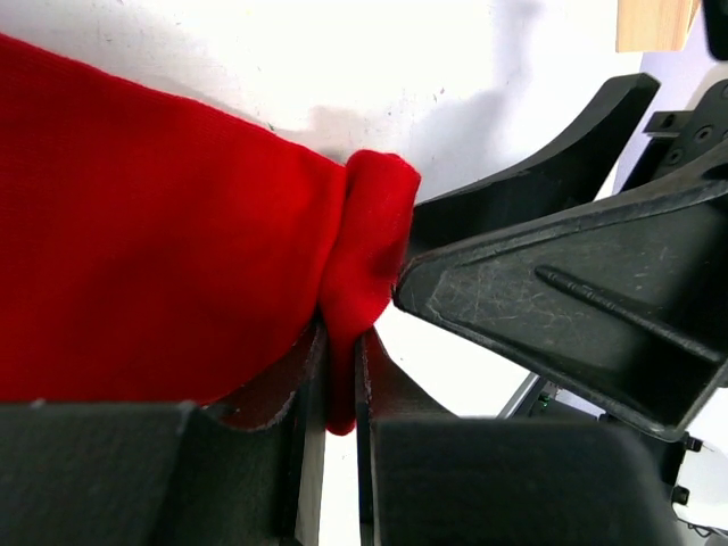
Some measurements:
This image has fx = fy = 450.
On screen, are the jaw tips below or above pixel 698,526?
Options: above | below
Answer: above
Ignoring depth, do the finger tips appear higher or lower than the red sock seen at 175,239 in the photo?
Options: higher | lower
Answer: lower
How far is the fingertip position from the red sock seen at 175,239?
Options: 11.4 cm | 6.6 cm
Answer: 6.6 cm
